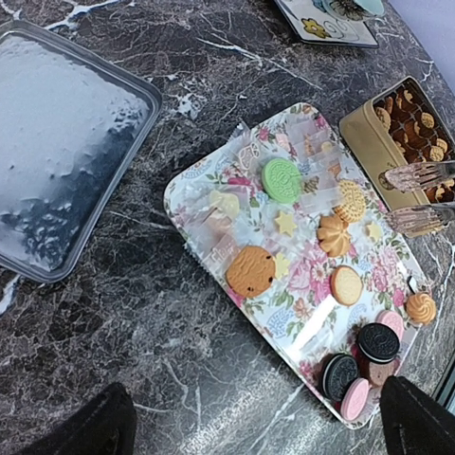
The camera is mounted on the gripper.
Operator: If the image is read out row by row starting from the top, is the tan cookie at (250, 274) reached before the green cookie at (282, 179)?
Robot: no
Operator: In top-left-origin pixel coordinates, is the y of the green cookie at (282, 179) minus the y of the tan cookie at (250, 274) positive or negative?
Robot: negative
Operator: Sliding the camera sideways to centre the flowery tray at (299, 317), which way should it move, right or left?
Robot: right
